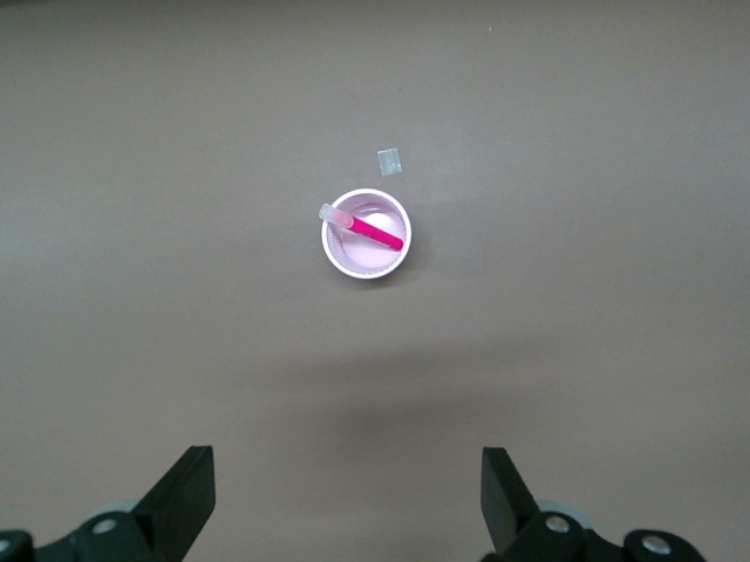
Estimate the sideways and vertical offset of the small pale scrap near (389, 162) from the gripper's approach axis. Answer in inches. 0.9 inches right, 6.9 inches up
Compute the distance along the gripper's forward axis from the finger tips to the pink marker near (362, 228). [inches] approx. 12.4 inches
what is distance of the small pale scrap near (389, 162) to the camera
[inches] approx. 20.9 inches
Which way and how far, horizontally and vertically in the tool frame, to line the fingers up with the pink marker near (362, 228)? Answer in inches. 0.3 inches left, 3.7 inches up
